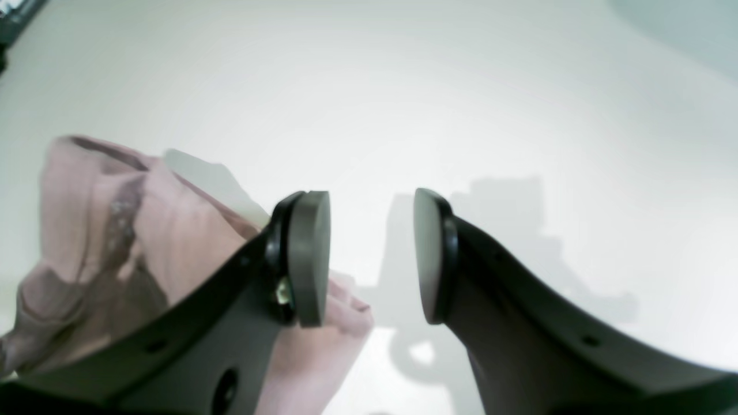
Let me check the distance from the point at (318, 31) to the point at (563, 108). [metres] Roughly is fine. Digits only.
0.22
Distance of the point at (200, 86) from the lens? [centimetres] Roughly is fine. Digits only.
33
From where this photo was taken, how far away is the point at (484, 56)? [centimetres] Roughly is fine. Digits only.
24
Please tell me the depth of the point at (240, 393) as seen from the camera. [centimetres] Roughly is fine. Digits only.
7
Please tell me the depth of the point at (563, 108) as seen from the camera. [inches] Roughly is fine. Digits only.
8
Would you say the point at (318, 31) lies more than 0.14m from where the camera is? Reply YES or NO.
YES
